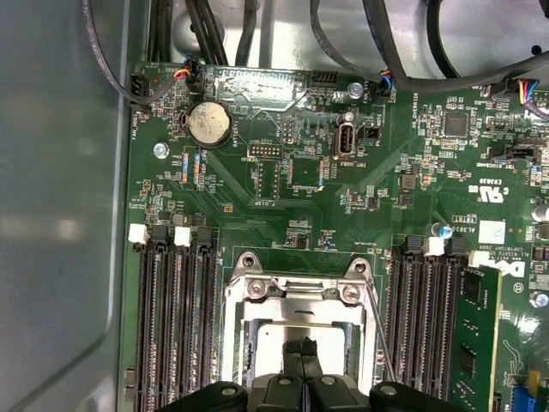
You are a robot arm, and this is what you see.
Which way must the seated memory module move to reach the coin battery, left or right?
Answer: Left
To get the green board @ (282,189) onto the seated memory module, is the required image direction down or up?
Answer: Down
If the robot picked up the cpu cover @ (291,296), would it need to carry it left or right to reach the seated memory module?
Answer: Right
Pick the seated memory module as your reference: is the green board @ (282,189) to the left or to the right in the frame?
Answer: Left
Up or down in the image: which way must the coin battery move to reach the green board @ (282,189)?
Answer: Down
